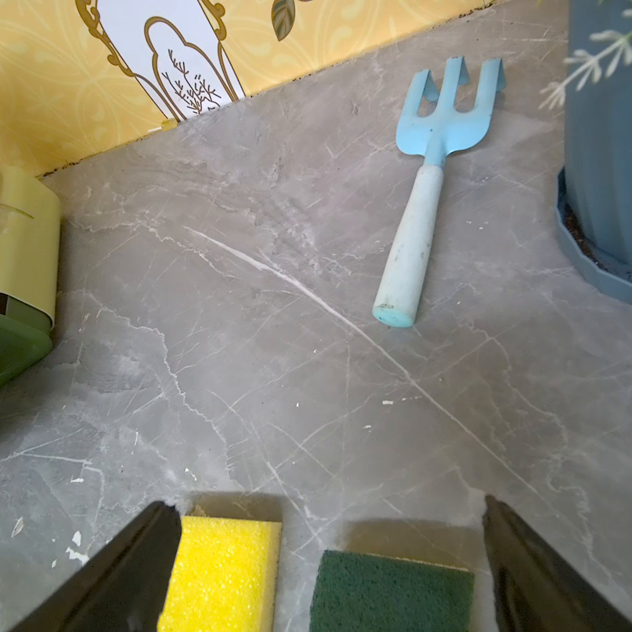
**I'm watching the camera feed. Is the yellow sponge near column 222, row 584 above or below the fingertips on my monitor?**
Below.

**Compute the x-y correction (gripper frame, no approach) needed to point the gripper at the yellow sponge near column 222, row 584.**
Left by 5.1 centimeters, down by 10.8 centimeters.

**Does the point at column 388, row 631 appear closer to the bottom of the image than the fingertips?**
Yes.

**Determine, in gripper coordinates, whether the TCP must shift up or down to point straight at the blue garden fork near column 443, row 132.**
Up.

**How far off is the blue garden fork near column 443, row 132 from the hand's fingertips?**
Approximately 24.1 centimeters.

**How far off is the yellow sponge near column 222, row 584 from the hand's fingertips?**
Approximately 12.7 centimeters.

